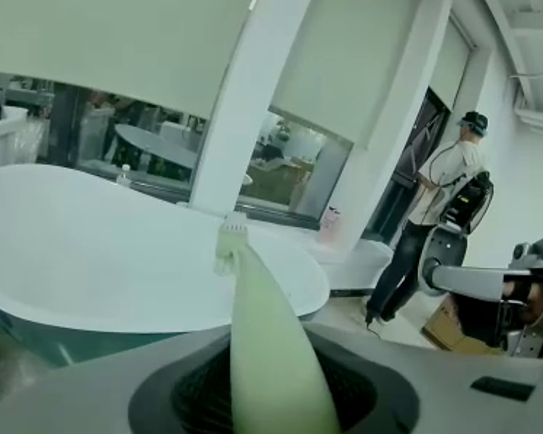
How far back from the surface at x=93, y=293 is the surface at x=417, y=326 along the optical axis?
92.3 centimeters
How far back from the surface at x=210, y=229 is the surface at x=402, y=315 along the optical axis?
71.7 centimeters
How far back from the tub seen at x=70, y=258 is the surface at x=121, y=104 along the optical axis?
21.6 centimeters
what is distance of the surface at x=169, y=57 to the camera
79.6 centimeters
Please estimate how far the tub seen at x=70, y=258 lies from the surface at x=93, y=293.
16.6 centimeters
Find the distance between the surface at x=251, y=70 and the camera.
82.5 centimeters
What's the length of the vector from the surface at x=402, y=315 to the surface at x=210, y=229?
184.1 centimeters
